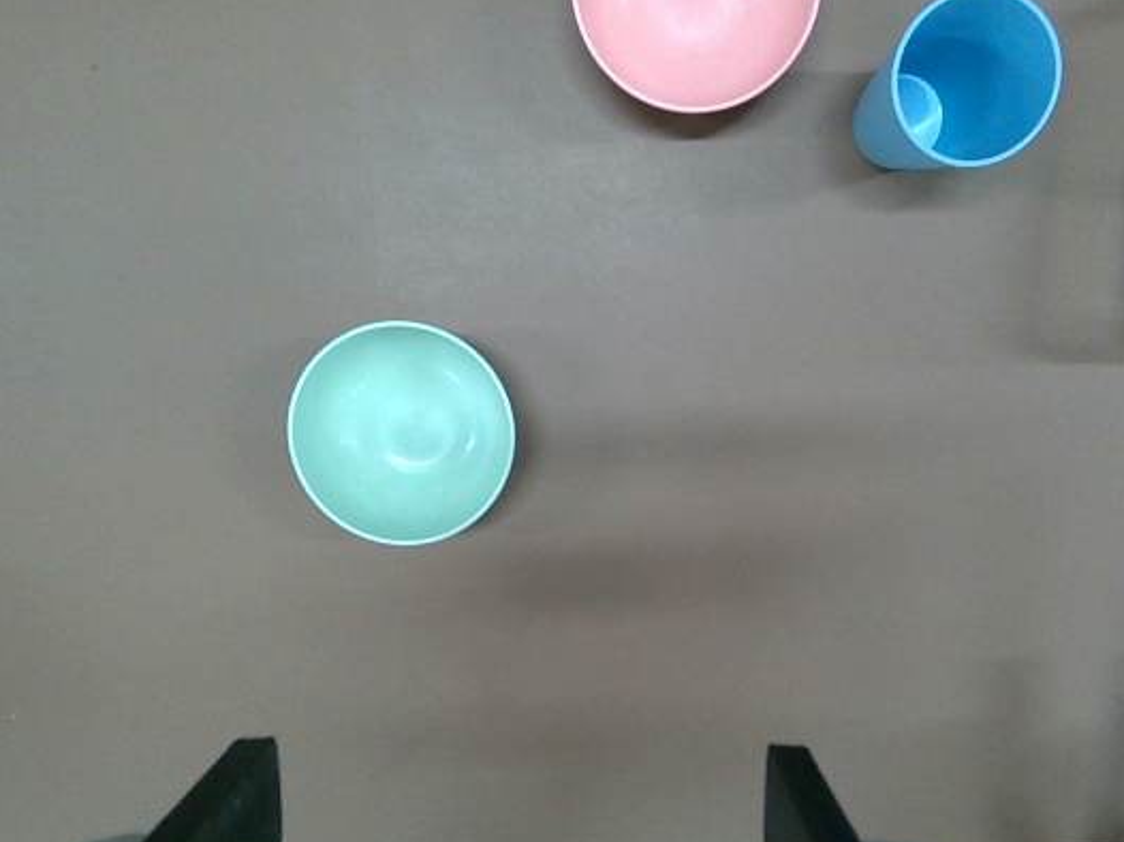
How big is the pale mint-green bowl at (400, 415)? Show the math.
Actual size ~ 13.5 cm
Edge pixels: (289, 432), (513, 432)
Apparent size = 513 - 289 = 224 px
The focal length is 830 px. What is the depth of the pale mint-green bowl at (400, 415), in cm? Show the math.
Depth = focal length * actual size / apparent size = 830 * 13.5 / 224 = 50.0 cm
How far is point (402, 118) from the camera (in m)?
0.51
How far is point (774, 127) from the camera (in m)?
0.50
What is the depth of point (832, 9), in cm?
49.1
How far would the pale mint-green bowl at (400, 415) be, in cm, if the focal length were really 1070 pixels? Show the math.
Depth = focal length * actual size / apparent size = 1070 * 13.5 / 224 = 64.5 cm
